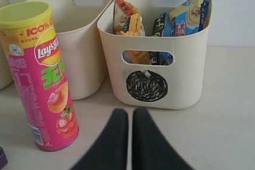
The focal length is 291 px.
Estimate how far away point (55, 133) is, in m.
0.42
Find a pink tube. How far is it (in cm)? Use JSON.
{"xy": [42, 80], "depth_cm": 37.5}
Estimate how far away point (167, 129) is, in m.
0.45
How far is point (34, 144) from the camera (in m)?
0.45
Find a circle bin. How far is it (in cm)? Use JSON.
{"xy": [181, 75], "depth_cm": 44.0}
